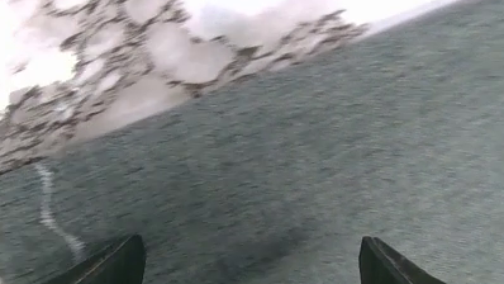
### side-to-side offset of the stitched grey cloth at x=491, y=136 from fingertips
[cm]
Right: 8.7 centimeters

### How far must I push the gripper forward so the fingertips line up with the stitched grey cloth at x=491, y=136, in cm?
4.9 centimeters

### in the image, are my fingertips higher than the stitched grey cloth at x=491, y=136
No

